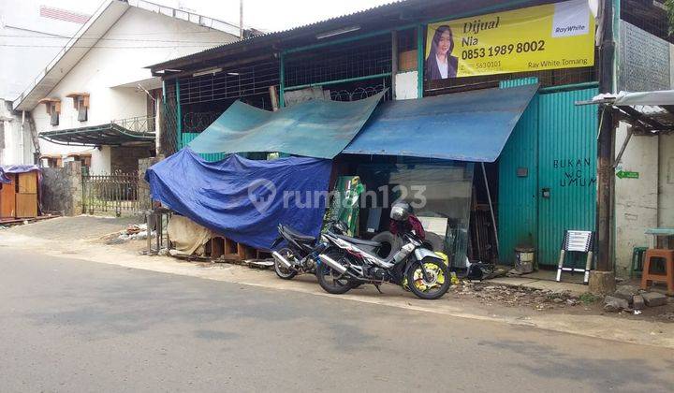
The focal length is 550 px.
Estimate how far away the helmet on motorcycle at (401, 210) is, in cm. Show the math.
Edge pixels: (390, 212), (413, 212)
Real size: about 33.4 cm
Apparent size = 413 - 390 = 23 px
Depth = focal length * real size / apparent size = 550 * 33.4 / 23 = 798.7 cm
